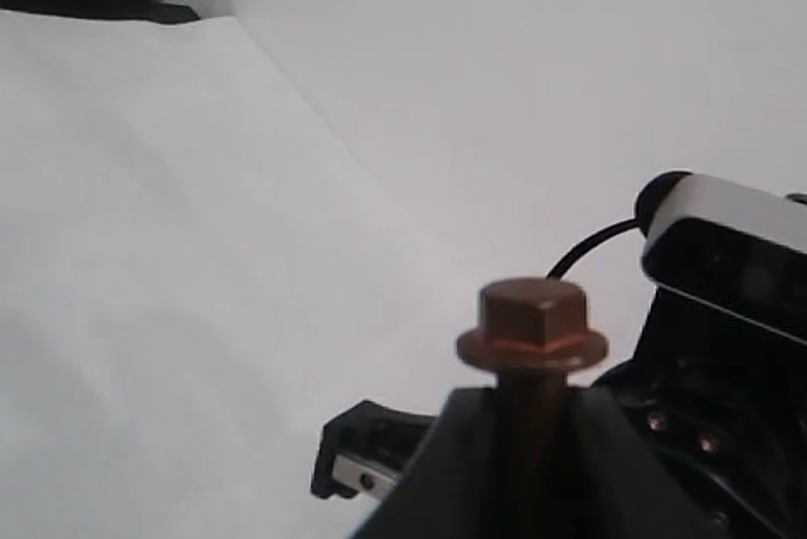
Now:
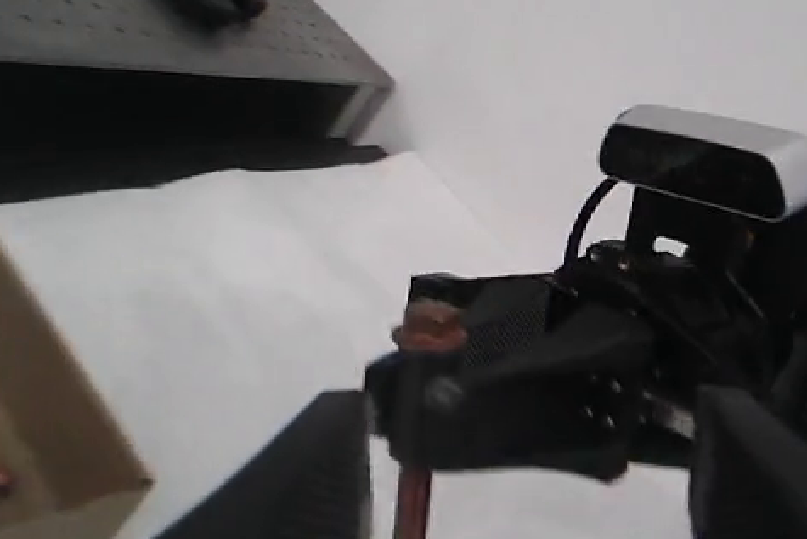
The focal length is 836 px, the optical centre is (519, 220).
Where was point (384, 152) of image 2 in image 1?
[196, 14]
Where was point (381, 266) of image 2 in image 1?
[181, 147]
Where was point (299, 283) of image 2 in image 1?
[55, 156]
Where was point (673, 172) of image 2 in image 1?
moved
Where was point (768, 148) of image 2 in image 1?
moved
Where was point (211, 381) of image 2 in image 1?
out of view
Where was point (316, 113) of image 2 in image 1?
out of view
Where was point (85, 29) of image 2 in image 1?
out of view
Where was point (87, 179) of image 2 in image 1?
out of view
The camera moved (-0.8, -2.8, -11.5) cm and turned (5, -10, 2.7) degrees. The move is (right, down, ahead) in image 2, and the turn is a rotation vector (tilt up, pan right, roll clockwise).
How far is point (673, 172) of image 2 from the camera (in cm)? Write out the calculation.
Match in image 1: it moved, so can't triangulate
Depth by eye: about 26.4 cm
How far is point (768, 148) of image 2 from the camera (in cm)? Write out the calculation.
Match in image 1: it moved, so can't triangulate
Depth by eye: about 24.3 cm
